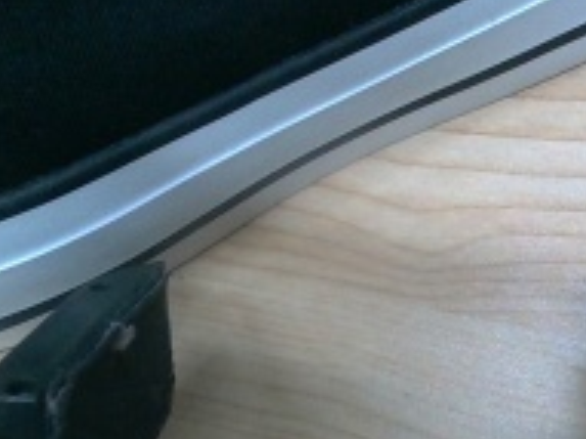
[request] hey which is further back, the point at 124,66 or the point at 339,311
1. the point at 339,311
2. the point at 124,66
[reply] 1.
[request] Pick the farther one: the point at 526,148 or the point at 437,388.
1. the point at 526,148
2. the point at 437,388
[reply] 1.
[request] Which one is more in the foreground, the point at 311,99 or the point at 13,102?
1. the point at 311,99
2. the point at 13,102
[reply] 2.
[request] Report the depth value at the black canvas sneaker @ 151,93.
1. 156 millimeters
2. 264 millimeters
3. 92 millimeters
4. 55 millimeters
[reply] 3.
